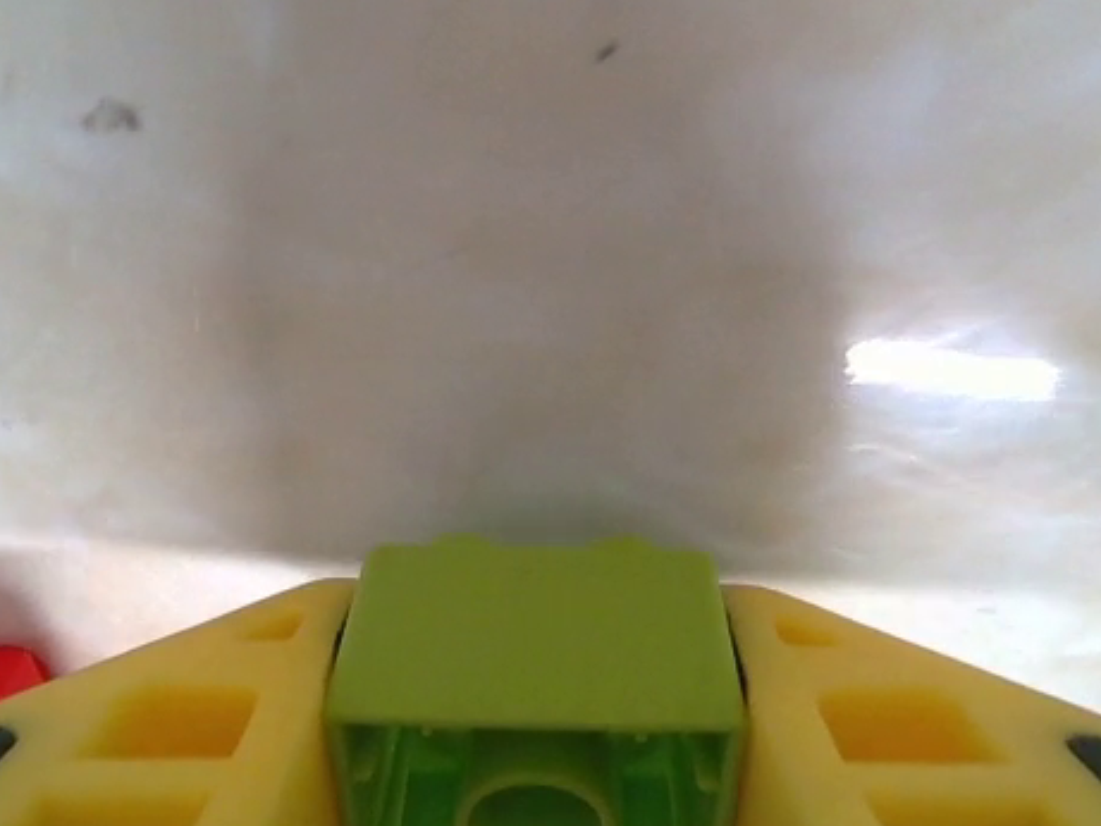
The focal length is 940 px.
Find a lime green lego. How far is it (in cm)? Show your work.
Pixel: (533, 700)
Opposite edges: (328, 697), (741, 697)
Size in the image = 741 - 328 = 413 px
Actual size: about 3.0 cm
Depth = focal length * actual size / size in the image = 940 * 3.0 / 413 = 6.8 cm
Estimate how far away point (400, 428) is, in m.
0.098
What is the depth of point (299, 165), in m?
0.087
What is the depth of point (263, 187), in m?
0.088
